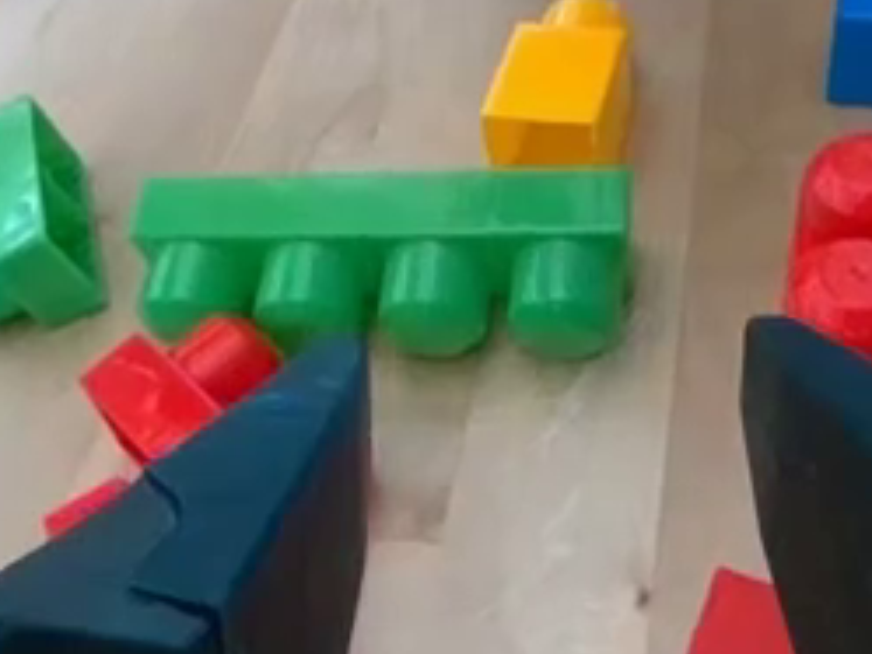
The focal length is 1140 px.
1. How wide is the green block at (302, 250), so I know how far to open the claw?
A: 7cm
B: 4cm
B
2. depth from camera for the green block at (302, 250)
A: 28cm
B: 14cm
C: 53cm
A
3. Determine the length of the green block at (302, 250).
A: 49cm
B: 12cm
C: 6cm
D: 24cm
B
